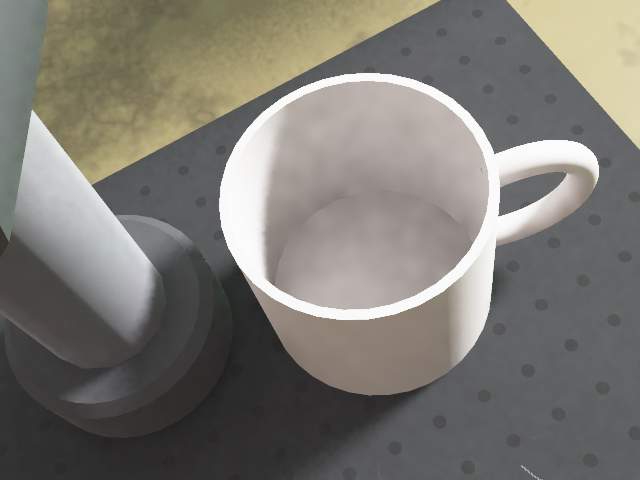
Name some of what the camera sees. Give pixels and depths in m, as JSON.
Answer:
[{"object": "mug", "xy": [381, 225], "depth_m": 0.325}]

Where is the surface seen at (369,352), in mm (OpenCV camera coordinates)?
(15, 34, 259)

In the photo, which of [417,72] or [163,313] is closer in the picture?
[163,313]

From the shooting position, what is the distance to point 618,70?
0.346 meters

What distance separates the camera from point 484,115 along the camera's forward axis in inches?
13.56

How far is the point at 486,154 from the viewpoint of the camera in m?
0.250

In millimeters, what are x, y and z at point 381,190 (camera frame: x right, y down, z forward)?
(24, -19, 331)

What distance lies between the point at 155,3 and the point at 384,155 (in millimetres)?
157

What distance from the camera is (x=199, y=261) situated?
29.7cm

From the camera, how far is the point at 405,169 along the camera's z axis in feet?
1.025

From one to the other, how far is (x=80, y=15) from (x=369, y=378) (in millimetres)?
232

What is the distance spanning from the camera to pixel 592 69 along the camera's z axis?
0.348 meters

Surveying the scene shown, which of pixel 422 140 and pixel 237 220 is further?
pixel 422 140

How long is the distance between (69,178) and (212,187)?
131 millimetres

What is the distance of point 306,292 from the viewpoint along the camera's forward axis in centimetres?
31.7

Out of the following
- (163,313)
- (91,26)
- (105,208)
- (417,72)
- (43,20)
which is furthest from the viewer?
(91,26)

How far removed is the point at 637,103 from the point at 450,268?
4.10 inches

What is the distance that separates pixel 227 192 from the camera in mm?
258
